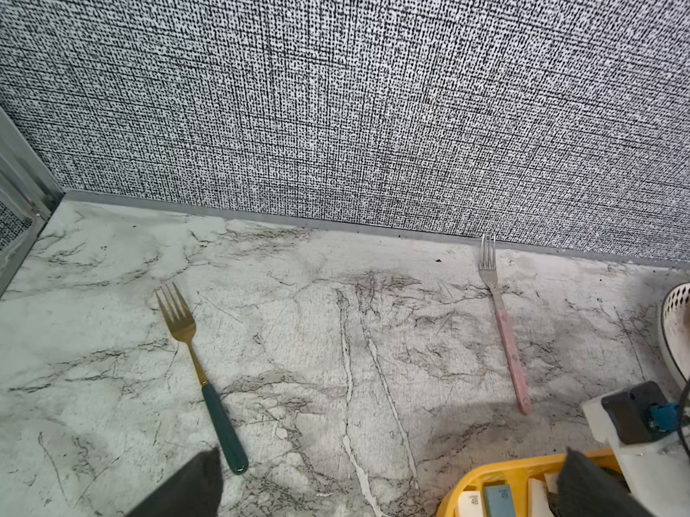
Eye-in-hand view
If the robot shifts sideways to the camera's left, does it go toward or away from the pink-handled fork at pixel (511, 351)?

Away from.

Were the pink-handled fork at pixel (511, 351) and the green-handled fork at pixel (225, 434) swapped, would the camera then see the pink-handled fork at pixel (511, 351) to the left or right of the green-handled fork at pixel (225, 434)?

Left.

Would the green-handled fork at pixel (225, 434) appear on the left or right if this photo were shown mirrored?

Right.

